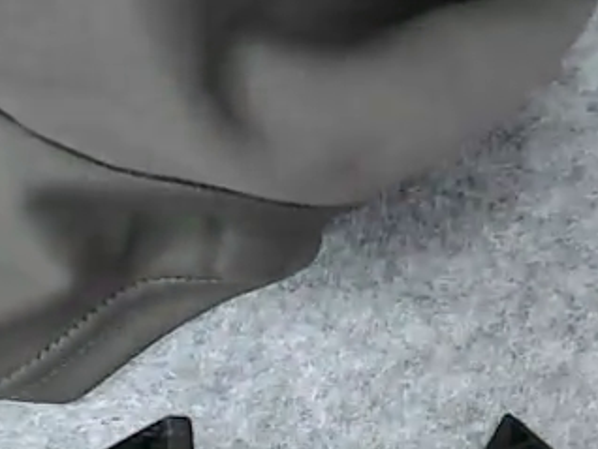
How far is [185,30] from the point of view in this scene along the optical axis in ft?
0.284

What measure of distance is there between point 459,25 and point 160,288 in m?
0.076

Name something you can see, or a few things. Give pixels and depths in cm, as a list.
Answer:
- olive shirt [57, 98]: 9.8 cm

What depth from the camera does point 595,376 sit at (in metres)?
0.182

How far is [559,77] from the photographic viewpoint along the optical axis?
0.542 feet

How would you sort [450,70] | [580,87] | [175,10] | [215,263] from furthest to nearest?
[580,87]
[215,263]
[450,70]
[175,10]

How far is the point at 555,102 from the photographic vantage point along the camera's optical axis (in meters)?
0.166

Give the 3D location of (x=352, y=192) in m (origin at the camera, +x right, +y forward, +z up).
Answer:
(0.007, 0.110, 0.004)

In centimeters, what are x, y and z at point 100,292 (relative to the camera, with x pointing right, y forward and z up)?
(-3.6, 15.1, -1.2)

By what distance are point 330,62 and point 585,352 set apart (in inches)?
4.28

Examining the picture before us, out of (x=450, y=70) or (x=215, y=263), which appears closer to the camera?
(x=450, y=70)

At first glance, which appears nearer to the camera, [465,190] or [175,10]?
[175,10]

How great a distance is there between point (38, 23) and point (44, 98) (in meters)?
0.013

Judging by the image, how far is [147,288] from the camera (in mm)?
159

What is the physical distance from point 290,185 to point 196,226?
3.5cm

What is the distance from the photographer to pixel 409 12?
0.111 m

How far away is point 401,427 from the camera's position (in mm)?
183

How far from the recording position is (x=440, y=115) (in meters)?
0.110
